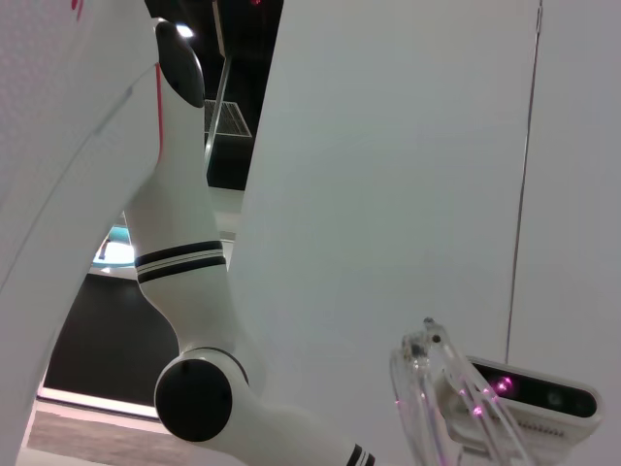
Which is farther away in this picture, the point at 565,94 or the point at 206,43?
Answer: point at 206,43
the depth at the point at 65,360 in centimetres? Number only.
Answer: 514.1
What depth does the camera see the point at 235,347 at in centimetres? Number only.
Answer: 48.5
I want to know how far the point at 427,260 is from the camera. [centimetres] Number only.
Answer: 82.2
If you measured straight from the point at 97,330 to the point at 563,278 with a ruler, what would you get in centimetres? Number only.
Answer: 498.9
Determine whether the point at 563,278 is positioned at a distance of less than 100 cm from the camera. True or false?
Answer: true
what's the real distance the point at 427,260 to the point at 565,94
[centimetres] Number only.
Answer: 33.5
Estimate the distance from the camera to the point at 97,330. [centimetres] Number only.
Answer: 517.2
